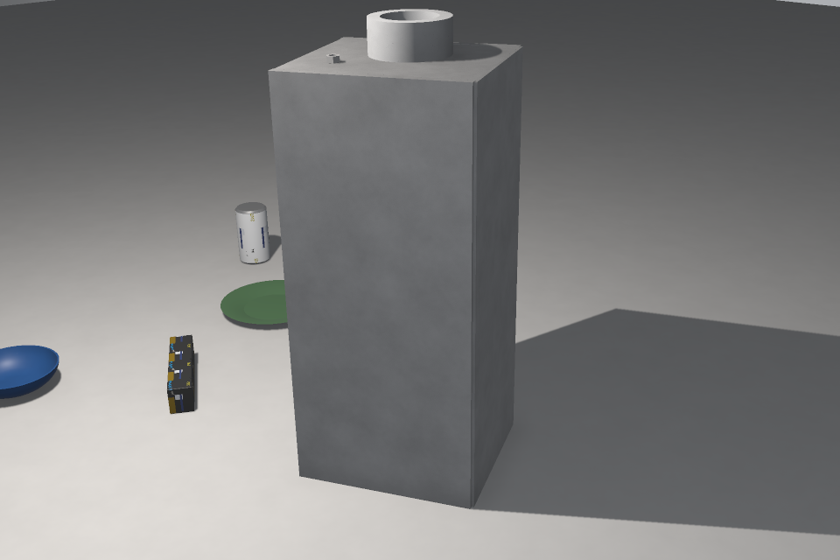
I need to know which of the spot at pixel (217, 95) and the can located at (253, 233) is farther from the camera.

The spot at pixel (217, 95)

Which one's nearer, the box located at (181, 374) or the spot at pixel (432, 510)?

The spot at pixel (432, 510)

Could you estimate how far the spot at pixel (185, 392) is from the camera? Roughly is fine. Write numbers in words.

One hundred fifty-seven centimetres

Is the spot at pixel (304, 261) further away from the camera than the spot at pixel (50, 298)? Yes or no?

No

Tell me how far into the scene the spot at pixel (249, 268) sits, measured from the camera. Roughly is fine. Write numbers in words.

Two hundred twelve centimetres

Can you measure the box located at (181, 374) to the can located at (253, 233)? Roughly is fine. Write numbers in words.

Fifty-six centimetres

The spot at pixel (424, 118) and the spot at pixel (185, 392): distance? Roughly is fine. Write numbers in words.

Sixty-seven centimetres

